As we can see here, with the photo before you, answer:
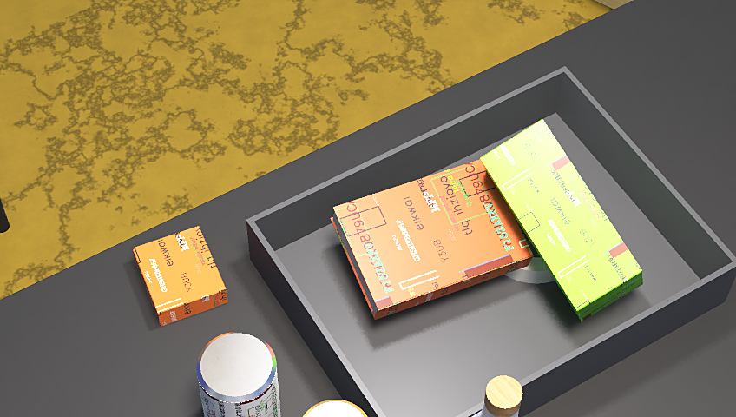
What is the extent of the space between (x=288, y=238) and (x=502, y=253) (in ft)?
0.753

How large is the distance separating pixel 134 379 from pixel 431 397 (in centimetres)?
29.7

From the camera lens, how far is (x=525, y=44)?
9.138 ft

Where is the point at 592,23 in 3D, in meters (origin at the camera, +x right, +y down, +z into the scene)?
(0.269, -0.222, 1.691)

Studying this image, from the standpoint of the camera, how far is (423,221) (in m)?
1.437

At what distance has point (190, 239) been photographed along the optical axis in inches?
58.01

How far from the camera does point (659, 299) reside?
1468mm

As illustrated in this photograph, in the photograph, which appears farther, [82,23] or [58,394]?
[82,23]

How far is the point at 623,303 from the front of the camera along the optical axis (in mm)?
1465

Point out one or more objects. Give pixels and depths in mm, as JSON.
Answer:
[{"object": "box", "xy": [180, 275], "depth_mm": 1448}, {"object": "can", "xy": [238, 377], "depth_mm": 1290}]

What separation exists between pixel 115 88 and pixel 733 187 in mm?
1470

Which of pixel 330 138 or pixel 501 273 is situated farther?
pixel 330 138

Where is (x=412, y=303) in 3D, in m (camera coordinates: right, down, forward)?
(0.045, 0.096, 1.416)

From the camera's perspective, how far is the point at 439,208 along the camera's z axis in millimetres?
1446

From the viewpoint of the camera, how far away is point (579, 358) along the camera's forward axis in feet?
4.450

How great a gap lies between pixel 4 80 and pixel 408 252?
152.0 cm

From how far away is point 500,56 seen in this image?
2.766 m

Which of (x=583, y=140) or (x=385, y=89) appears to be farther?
(x=385, y=89)
